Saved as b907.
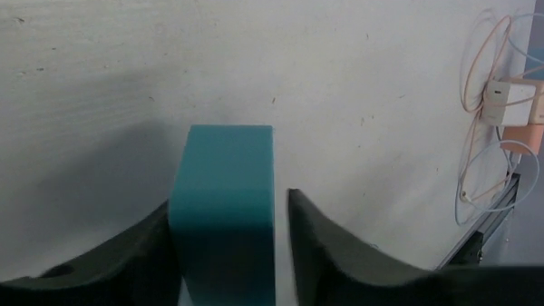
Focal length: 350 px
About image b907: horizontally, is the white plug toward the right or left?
Right
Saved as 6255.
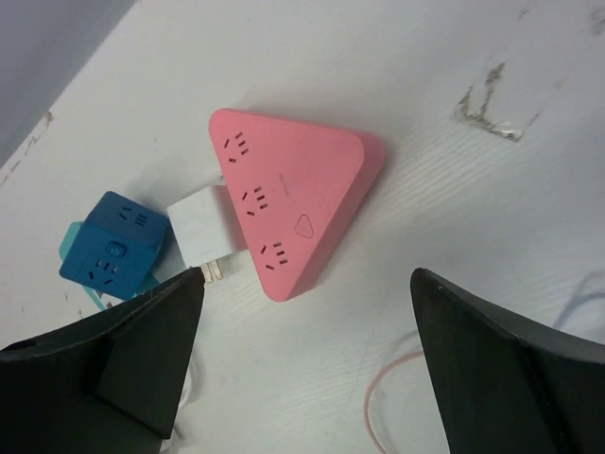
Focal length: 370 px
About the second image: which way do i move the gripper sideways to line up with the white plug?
Left
